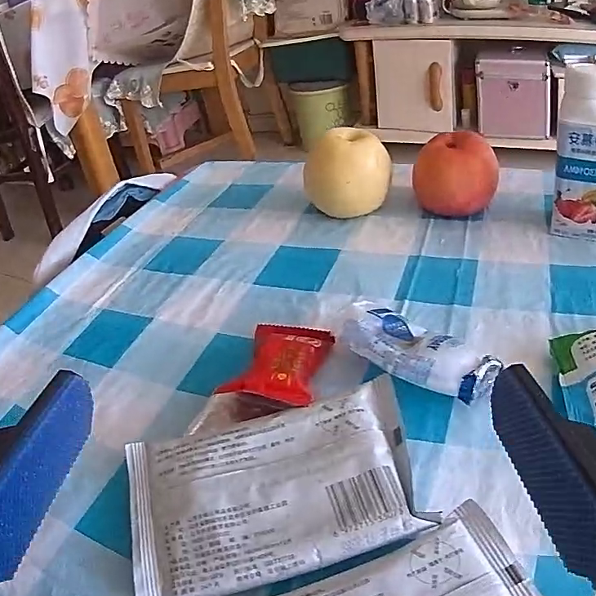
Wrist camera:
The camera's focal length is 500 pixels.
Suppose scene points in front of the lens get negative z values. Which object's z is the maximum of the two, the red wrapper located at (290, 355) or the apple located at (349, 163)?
the red wrapper
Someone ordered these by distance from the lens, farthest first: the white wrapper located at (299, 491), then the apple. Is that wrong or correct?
wrong
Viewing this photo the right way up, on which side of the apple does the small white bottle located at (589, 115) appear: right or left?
right
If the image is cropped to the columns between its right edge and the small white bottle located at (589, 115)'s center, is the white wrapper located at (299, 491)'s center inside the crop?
no
